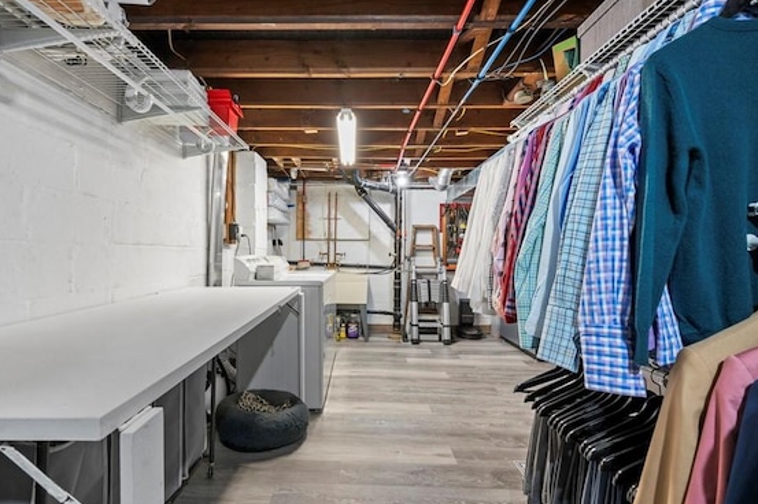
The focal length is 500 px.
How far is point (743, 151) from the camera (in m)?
1.160
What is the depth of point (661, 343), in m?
1.139
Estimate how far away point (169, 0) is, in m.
2.054
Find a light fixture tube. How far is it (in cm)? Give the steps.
Position in the image: (346, 136)
Edges: (346, 108), (347, 165)
Size in the image = sqrt((347 - 346)^2 + (165 - 108)^2) = 57 px
Real size: about 32.0 cm
Distance from the camera = focal length * real size / size in the image = 500 * 32.0 / 57 = 280.7 cm
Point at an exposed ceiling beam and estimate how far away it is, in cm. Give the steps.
Position in the image: (354, 92)
Edges: (211, 84), (538, 70)
Size in the image = sqrt((538 - 211)^2 + (84 - 70)^2) = 327 px
Real size: about 194.5 cm
Distance from the camera = focal length * real size / size in the image = 500 * 194.5 / 327 = 297.4 cm
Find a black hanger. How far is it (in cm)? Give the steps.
Position in the image: (542, 380)
Edges: (514, 389), (566, 370)
Size in the image = sqrt((566 - 514)^2 + (389 - 370)^2) = 55 px
Real size: about 18.9 cm
Distance from the camera = focal length * real size / size in the image = 500 * 18.9 / 55 = 171.8 cm
